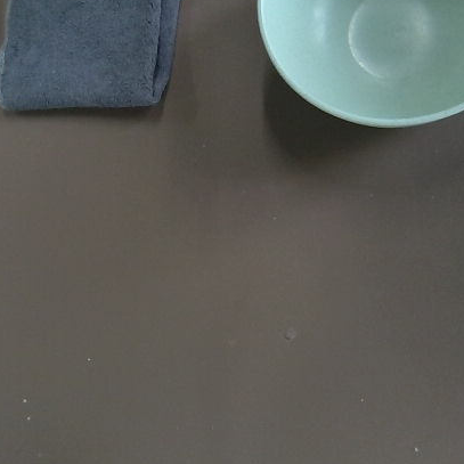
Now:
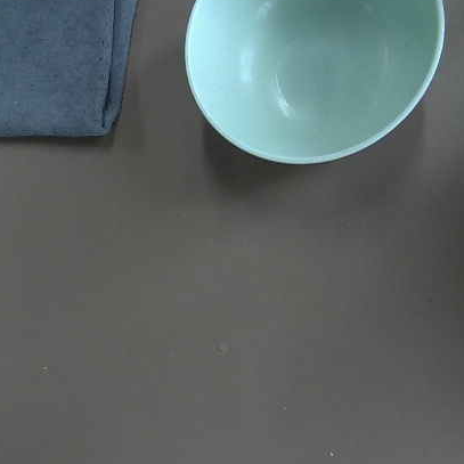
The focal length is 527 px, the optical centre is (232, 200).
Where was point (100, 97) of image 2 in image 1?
[151, 63]
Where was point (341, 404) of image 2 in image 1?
[428, 396]
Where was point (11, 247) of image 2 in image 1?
[50, 229]
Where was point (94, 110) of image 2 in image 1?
[143, 77]
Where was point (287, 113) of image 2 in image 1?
[367, 73]
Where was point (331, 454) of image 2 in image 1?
[417, 451]
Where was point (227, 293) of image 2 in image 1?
[294, 276]
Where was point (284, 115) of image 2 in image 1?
[364, 75]
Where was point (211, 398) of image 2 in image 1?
[278, 391]
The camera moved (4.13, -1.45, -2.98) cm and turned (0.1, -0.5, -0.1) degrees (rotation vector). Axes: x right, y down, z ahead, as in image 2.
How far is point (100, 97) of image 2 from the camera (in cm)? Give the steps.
In image 1: (151, 63)
Lens distortion: small
With the camera's turn undone = (151, 63) rotated by (-0.1, 0.5, 0.1) degrees = (156, 64)
Disparity in x = 156 - 100 = 56 px
Pixels from centre = 156 - 232 = -76 px
Depth = (focal length * move right - pixels from centre * move ahead) / disparity = (527 * 4.13 - (-76) * (-2.98)) / 56 = (2176.51 - 226.48) / 56 = 1950.03 / 56 = 34.8 cm
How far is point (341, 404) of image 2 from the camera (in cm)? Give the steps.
In image 1: (428, 396)
Lens distortion: small
With the camera's turn undone = (428, 396) rotated by (-0.1, 0.5, 0.1) degrees = (433, 398)
Disparity in x = 433 - 341 = 92 px
Pixels from centre = 433 - 232 = 201 px
Depth = (focal length * move right - pixels from centre * move ahead) / disparity = (527 * 4.13 - 201 * (-2.98)) / 92 = (2176.51 - (-598.98)) / 92 = 2775.49 / 92 = 30.2 cm
